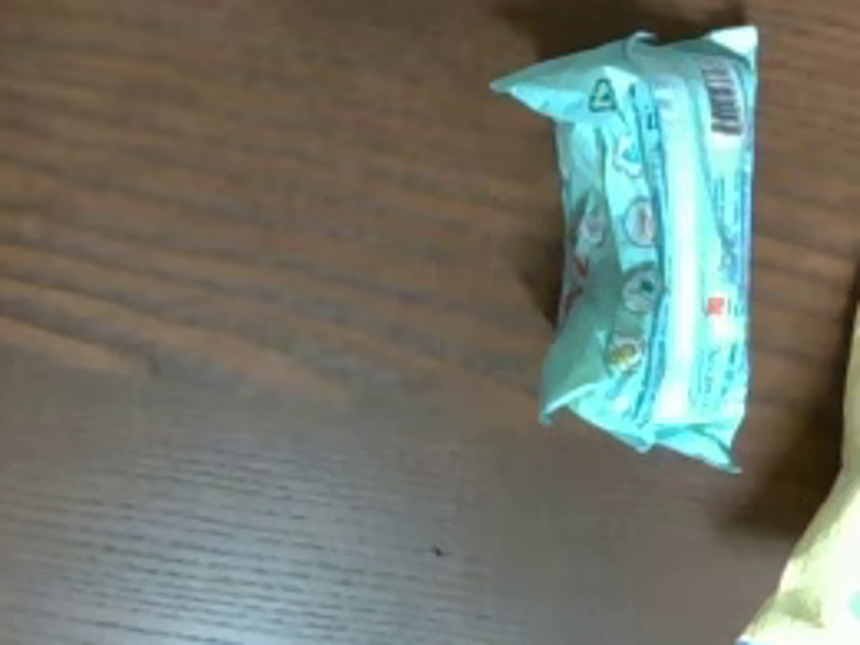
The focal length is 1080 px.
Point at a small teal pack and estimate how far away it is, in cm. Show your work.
Location: (646, 100)
Edge pixels: (625, 41), (625, 438)
Span in pixels = 438 − 41 = 397 px
Real span ≈ 10.6 cm
Distance from the camera = focal length × real span ÷ span in pixels = 1080 × 10.6 ÷ 397 = 28.8 cm
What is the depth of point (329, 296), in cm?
31.6
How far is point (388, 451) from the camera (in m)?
0.31
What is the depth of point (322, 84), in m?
0.32
